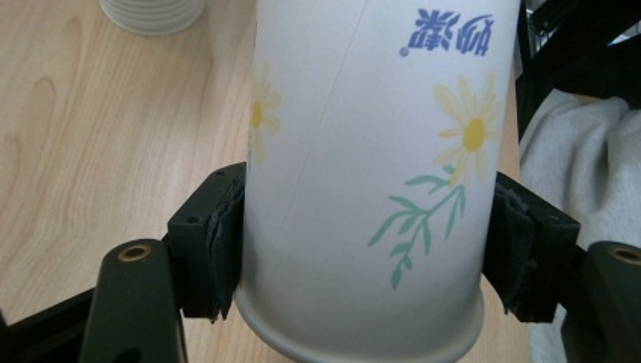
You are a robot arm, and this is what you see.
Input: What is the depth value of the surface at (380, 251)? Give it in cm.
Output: 6.4
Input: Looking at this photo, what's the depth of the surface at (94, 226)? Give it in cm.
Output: 18.9
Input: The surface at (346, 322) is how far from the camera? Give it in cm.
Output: 6.8
